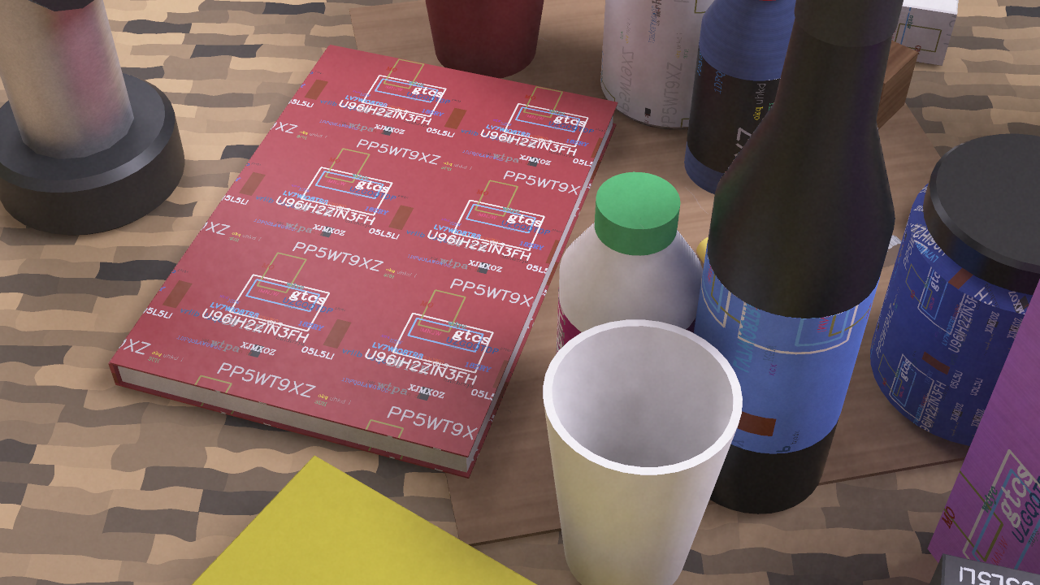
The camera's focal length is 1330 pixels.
Prompt: how much further is the book at column 377, row 259 than the cup at column 640, row 422 from the cam
Tell me briefly.
Response: By about 10.4 centimeters.

Prompt: how much further is the spot at pixel column 725, row 475 than the bottle at column 800, row 252 from the cam
Tell me briefly.
Response: By about 9.1 centimeters.

Prompt: how much further is the spot at pixel column 903, row 79 than the spot at pixel column 500, row 557 from the cam
Tell me briefly.
Response: By about 16.7 centimeters.

